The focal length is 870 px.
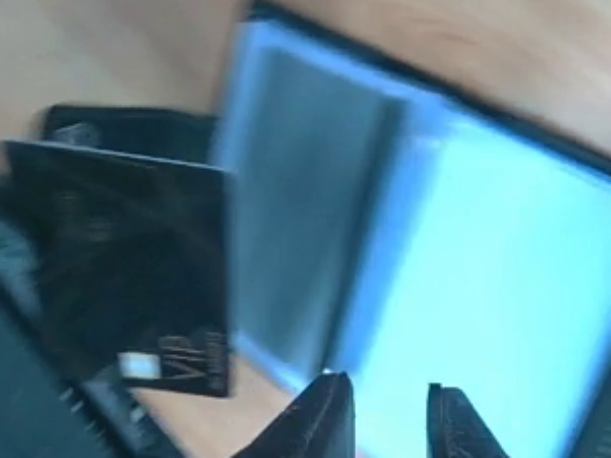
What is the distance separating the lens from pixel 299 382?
0.832 ft

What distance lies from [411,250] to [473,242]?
0.063 feet

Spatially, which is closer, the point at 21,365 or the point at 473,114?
the point at 473,114

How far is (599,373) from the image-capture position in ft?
0.613

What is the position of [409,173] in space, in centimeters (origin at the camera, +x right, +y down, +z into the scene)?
(2.7, -1.4, 22.1)

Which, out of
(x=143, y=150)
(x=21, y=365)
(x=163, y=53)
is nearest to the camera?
(x=143, y=150)

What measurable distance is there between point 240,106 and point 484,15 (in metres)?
0.084

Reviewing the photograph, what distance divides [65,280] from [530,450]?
0.408 ft

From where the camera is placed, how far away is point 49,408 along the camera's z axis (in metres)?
0.380

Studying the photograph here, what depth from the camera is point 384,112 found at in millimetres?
226

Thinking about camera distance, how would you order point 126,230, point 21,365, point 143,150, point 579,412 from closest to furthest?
point 579,412 → point 126,230 → point 143,150 → point 21,365

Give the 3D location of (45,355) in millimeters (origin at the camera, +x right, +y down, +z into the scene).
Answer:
(-109, 55, 387)

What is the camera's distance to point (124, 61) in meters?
0.319

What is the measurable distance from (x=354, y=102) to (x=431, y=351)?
0.069 meters

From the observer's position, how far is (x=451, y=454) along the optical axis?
0.104 metres

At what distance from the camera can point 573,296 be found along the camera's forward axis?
0.625 feet

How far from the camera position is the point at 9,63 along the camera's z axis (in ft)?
1.232

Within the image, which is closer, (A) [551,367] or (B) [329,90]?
(A) [551,367]

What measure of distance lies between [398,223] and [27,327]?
23.0 centimetres

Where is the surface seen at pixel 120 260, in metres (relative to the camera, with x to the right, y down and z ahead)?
(-0.045, 0.008, 0.226)

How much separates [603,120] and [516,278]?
4.1 cm

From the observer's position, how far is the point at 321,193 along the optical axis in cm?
24.3

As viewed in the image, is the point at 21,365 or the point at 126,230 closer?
the point at 126,230
